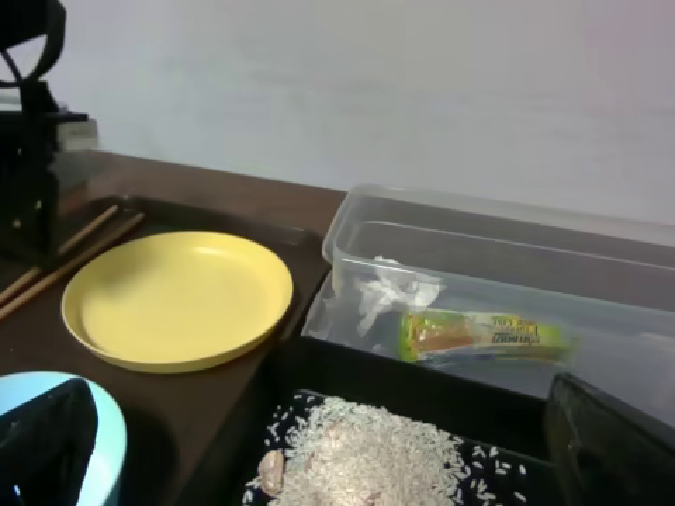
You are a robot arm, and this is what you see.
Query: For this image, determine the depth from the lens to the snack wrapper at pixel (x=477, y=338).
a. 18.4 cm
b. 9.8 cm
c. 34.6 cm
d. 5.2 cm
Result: c
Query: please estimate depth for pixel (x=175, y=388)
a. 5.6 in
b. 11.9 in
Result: b
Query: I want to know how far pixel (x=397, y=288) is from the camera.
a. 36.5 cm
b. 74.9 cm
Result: a
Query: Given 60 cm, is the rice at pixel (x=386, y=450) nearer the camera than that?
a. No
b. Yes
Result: b
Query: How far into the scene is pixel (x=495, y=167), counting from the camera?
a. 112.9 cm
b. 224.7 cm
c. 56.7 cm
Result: c
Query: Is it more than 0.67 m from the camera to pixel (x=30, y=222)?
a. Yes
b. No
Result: b
